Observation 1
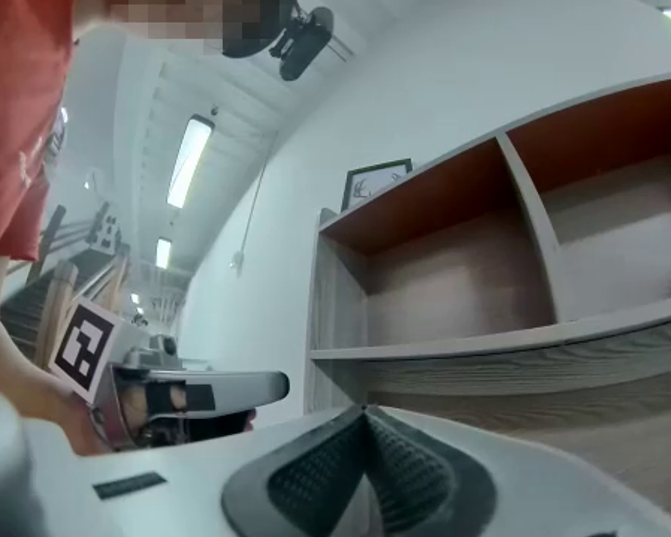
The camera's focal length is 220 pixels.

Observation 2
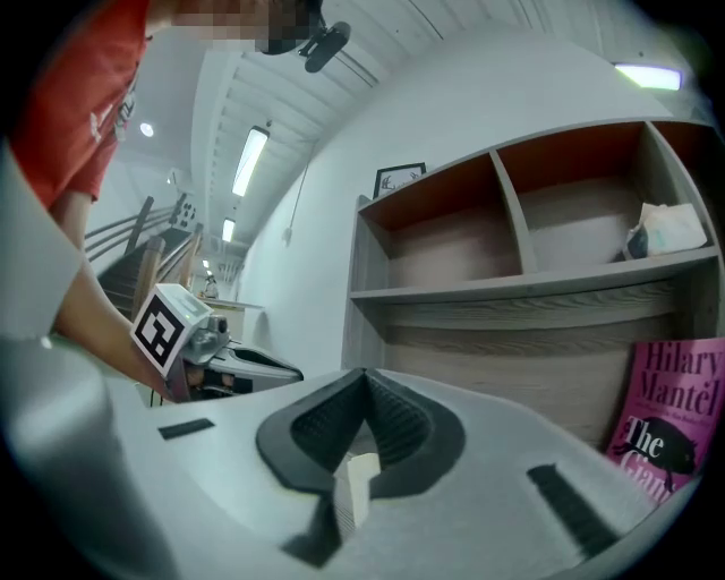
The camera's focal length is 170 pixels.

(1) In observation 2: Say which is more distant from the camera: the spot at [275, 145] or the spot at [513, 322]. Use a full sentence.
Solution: Between the spot at [275, 145] and the spot at [513, 322], the more distant from the lens is the spot at [275, 145].
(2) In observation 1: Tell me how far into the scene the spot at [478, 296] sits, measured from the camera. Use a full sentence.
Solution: Measured from the camera, the spot at [478, 296] is 28.0 centimetres away.
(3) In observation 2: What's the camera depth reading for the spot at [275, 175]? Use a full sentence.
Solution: From where the picture was taken, the spot at [275, 175] is about 207.6 centimetres away.
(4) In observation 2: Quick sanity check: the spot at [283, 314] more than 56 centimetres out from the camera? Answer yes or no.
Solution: Yes
